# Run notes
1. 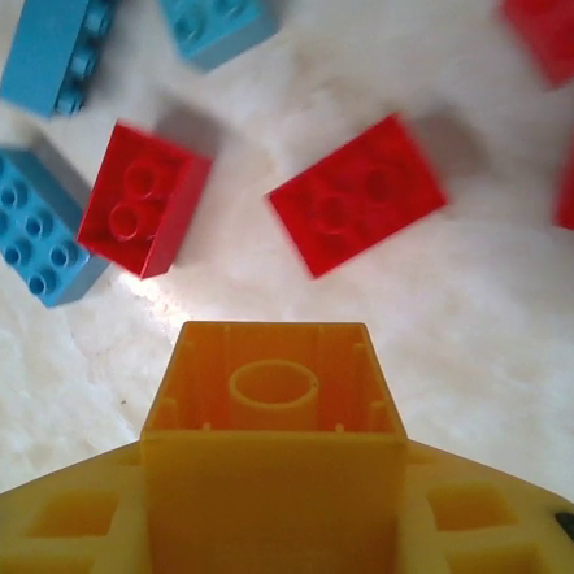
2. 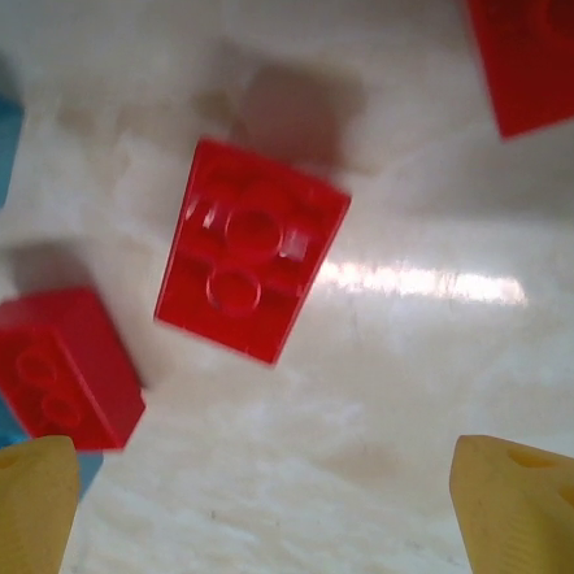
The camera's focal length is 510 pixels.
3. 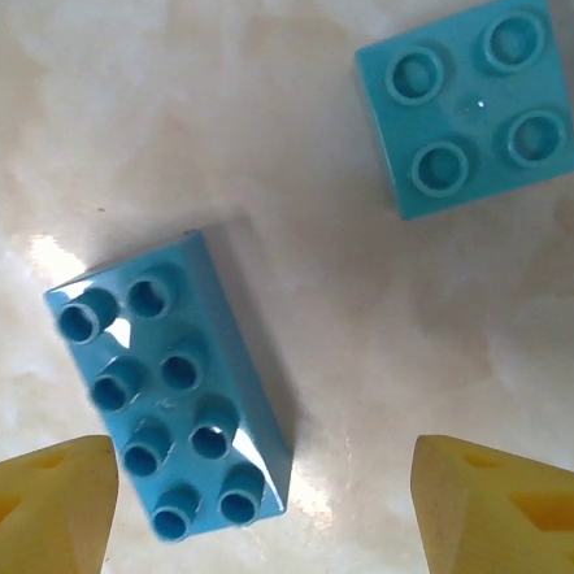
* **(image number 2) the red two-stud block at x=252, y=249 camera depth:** 10.9 centimetres
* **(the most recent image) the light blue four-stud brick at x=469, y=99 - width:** 3.1 centimetres
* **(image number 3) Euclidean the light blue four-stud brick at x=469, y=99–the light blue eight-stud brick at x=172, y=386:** 7.8 centimetres
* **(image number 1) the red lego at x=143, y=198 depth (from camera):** 18.1 centimetres
